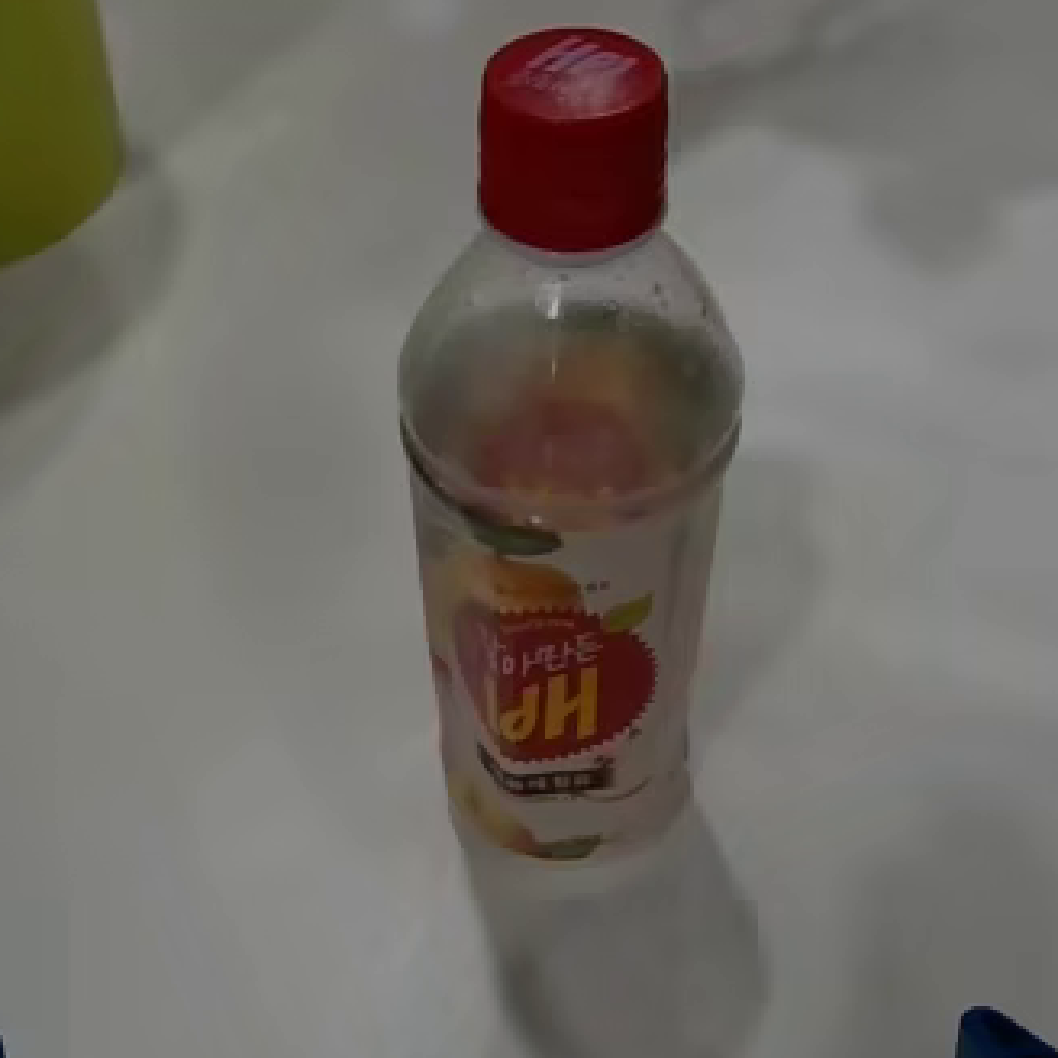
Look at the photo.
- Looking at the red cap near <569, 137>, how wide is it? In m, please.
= 0.029
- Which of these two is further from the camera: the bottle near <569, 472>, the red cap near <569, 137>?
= bottle
